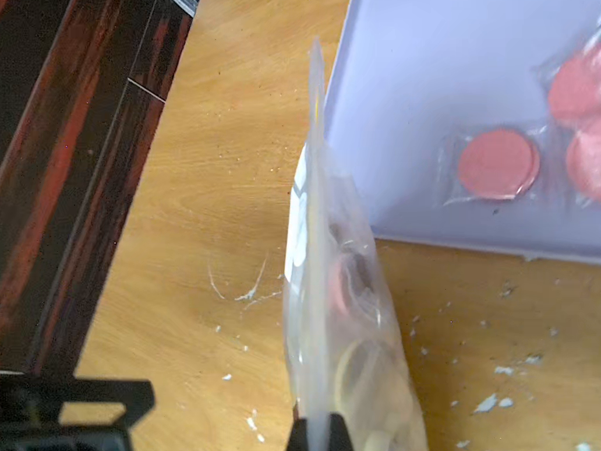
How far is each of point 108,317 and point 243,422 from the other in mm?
310

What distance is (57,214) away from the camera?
2.021ft

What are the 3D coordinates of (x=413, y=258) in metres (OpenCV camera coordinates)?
(0.079, 0.021, 0.272)

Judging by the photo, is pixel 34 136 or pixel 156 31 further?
pixel 156 31

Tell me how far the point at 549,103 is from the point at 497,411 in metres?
0.171

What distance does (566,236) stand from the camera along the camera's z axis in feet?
0.697

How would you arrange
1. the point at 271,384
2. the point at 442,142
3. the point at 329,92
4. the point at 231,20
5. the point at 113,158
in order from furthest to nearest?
the point at 113,158, the point at 231,20, the point at 329,92, the point at 271,384, the point at 442,142

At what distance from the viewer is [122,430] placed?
13.9cm

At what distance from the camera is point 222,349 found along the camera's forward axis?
376 millimetres

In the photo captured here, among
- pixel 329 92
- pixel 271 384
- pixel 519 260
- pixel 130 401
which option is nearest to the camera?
pixel 130 401

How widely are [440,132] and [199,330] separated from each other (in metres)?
0.293

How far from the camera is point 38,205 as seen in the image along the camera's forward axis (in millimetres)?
598

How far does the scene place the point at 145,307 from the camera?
1.620 ft

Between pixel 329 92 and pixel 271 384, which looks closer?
pixel 271 384

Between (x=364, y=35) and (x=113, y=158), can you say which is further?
(x=113, y=158)

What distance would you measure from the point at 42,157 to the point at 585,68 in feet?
2.203

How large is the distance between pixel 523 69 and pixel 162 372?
16.62 inches

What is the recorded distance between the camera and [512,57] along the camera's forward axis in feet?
0.858

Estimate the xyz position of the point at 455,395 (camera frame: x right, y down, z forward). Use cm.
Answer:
(9.2, 9.3, 23.1)

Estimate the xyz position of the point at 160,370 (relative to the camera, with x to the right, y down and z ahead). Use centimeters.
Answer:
(-15.3, 14.8, 43.4)

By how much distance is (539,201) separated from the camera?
0.226 metres

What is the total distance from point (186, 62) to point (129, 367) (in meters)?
0.435

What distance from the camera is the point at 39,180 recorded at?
0.596 meters
